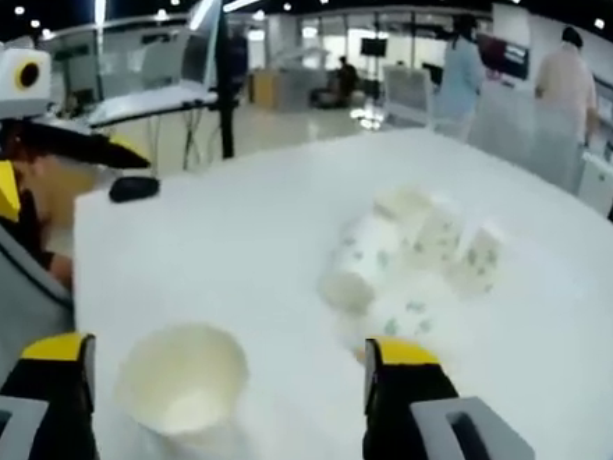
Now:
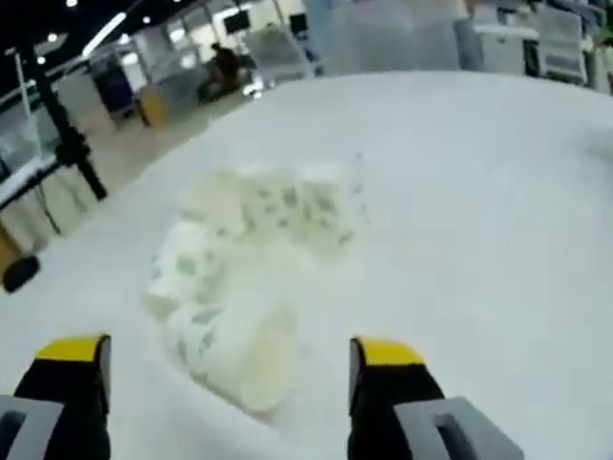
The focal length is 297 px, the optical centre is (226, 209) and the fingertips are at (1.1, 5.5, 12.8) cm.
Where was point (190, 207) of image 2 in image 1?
[391, 208]
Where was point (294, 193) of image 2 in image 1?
[460, 235]
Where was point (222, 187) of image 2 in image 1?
[416, 204]
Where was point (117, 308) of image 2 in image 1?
[272, 273]
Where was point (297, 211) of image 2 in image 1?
[457, 251]
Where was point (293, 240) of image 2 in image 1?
[443, 272]
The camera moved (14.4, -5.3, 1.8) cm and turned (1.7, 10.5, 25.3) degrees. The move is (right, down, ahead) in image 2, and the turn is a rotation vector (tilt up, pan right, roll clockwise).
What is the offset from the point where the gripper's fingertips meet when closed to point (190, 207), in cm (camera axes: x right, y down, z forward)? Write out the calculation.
Same point in image 1: (391, 208)
Lens distortion: too large to triangulate
Estimated depth ≈ 29.0 cm
Right of the camera = (x − centre x) × depth / focal length = (190 − 226) × 29.0 / 297 = -3.5 cm
Down from the camera = (y − centre y) × depth / focal length = (207 − 209) × 29.0 / 297 = -0.2 cm
Offset = (right, down, depth) − fingertips = (-3.5, -0.2, 29.0) − (1.1, 5.5, 12.8) = (-4.6, -5.7, 16.2) cm
Between the fingers? no
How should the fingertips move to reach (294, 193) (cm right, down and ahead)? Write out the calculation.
Same point in image 1: (460, 235)
Lens distortion: too large to triangulate
Estimated depth ≈ 27.5 cm
Right of the camera ≈ 6.5 cm
Down from the camera ≈ -1.6 cm
Offset = (right, down, depth) − fingertips = (6.5, -1.6, 27.5) − (1.1, 5.5, 12.8) = (5.4, -7.1, 14.7) cm
Between the fingers? no
